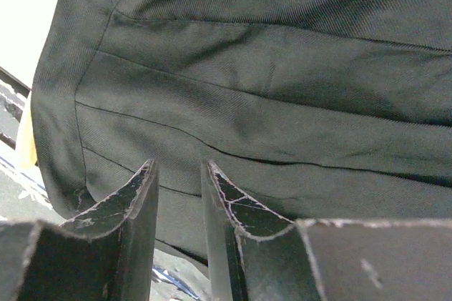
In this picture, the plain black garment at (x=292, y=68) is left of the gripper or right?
right
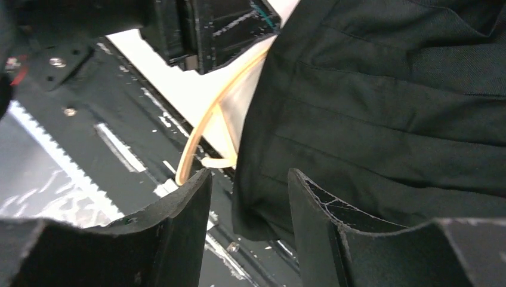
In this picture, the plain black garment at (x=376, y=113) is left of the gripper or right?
right
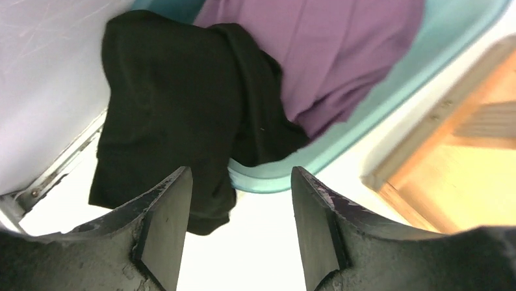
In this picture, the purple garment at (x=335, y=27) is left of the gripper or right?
right
